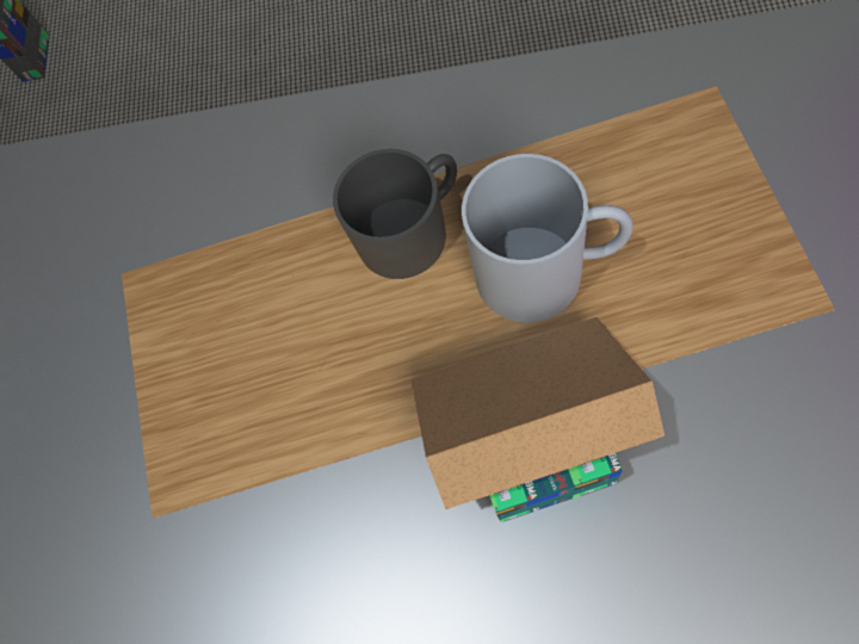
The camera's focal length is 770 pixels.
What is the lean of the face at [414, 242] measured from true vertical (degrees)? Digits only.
1
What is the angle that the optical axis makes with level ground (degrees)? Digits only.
67
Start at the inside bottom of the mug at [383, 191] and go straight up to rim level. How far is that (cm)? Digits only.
7.2
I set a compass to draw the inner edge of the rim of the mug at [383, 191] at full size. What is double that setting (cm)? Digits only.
7.8
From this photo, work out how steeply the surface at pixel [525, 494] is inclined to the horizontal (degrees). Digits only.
1
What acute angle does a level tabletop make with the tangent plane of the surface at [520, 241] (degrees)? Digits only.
0
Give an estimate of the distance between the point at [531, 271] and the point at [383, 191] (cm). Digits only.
19.2
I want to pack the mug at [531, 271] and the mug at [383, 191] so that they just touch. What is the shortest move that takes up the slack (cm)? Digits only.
3.1
